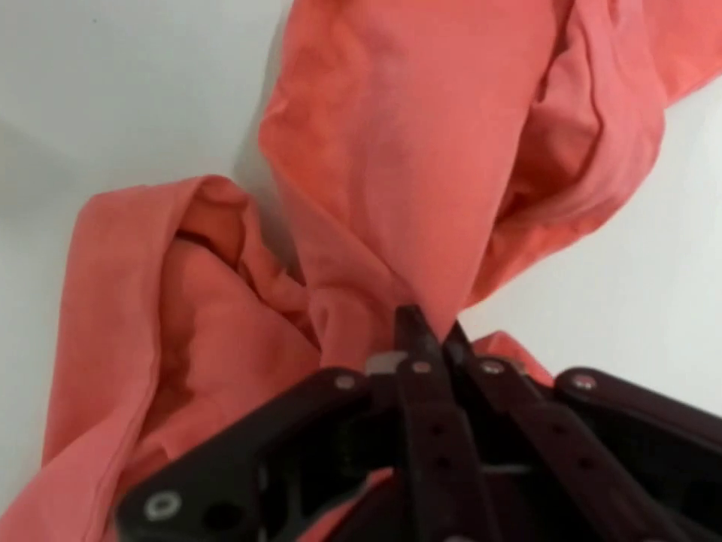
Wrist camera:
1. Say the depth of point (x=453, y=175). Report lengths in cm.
17.4
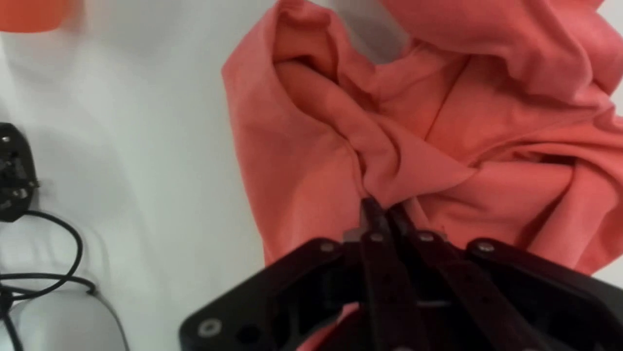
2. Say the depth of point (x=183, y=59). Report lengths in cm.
21.3
